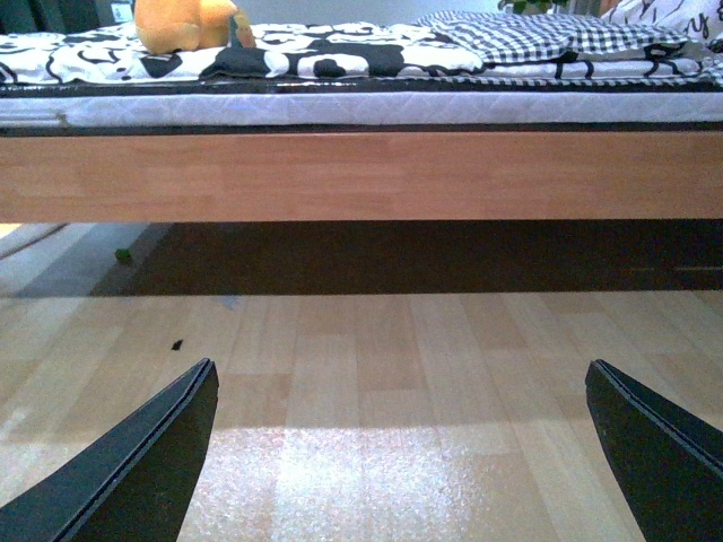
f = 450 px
[request] How long would a straight line from the spot at pixel <77, 509> to the spot at pixel <689, 515> be, in cm? A rough figure will do. Answer in a sentence.
[reply] The distance from the spot at pixel <77, 509> to the spot at pixel <689, 515> is 9 centimetres.
[request] The spot at pixel <153, 437> is how far from the spot at pixel <599, 400>, in cm? A rough figure will do. Answer in a sentence.
[reply] A straight line from the spot at pixel <599, 400> to the spot at pixel <153, 437> would be 9 centimetres long.
[request] Which is closer to where the photo was taken from, the spot at pixel <599, 400> or the spot at pixel <153, 437>? Answer in a sentence.
[reply] Measured from the camera, the closer of the spot at pixel <599, 400> and the spot at pixel <153, 437> is the spot at pixel <153, 437>.
[request] In terms of depth, which comes first from the camera: the spot at pixel <77, 509> or the spot at pixel <179, 416>? Answer in a sentence.
[reply] Comparing the spot at pixel <77, 509> with the spot at pixel <179, 416>, the nearer to the camera is the spot at pixel <77, 509>.
[request] What depth would a depth sensor at the camera report for the spot at pixel <689, 515>, in cm? A rough figure will do. Answer in a sentence.
[reply] The spot at pixel <689, 515> appears at a camera distance of 7 centimetres.
[request] Give the 3D distance separating the spot at pixel <179, 416> and the spot at pixel <618, 449>. Report lengths in cm. A rough figure will do. Answer in a sentence.
[reply] distance from the spot at pixel <179, 416> to the spot at pixel <618, 449> is roughly 9 centimetres
